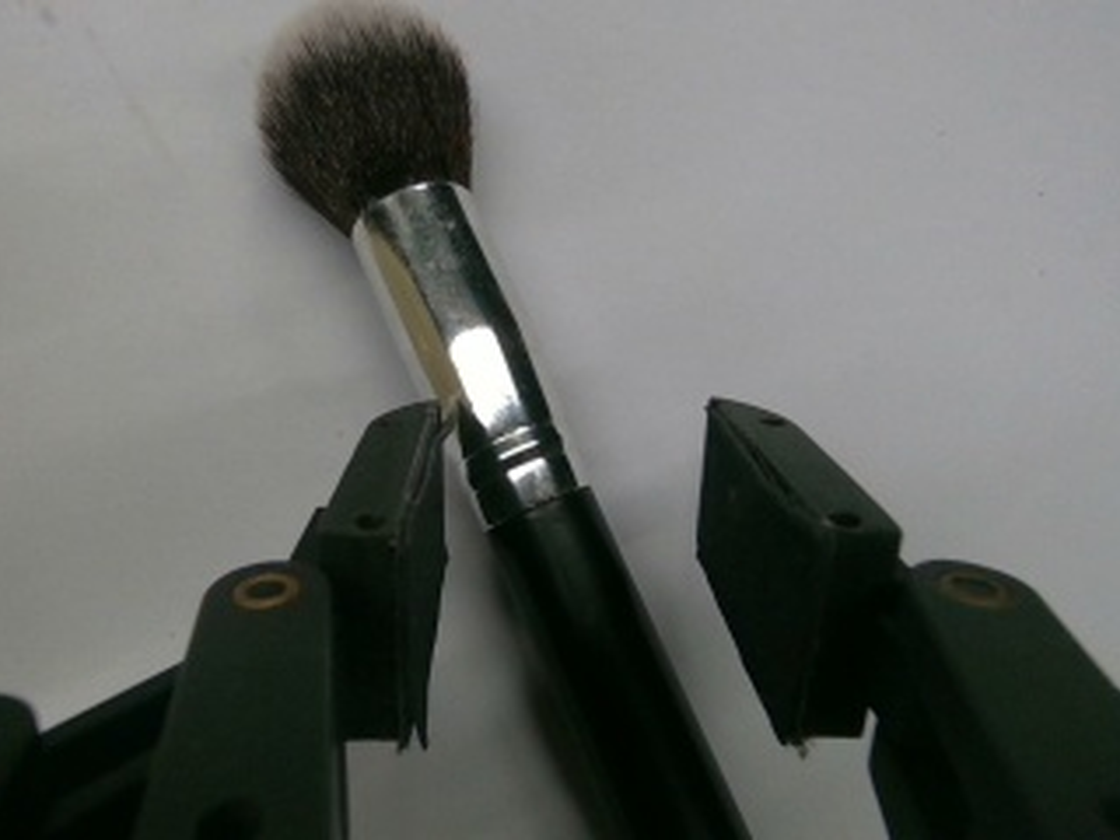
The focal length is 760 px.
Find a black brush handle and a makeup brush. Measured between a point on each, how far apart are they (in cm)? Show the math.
Black brush handle: at (624, 705), depth ≈ 9.9 cm
Makeup brush: at (365, 96), depth ≈ 11.3 cm
Gap across the image ≈ 9.3 cm
Depth gap = 11.3 − 9.9 = 1.4 cm
Distance = √(gap across the image² + depth gap²) = √(9.3² + 1.4²) = 9.4 cm
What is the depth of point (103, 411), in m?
0.121
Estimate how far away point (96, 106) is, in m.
0.137
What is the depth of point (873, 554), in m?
0.069
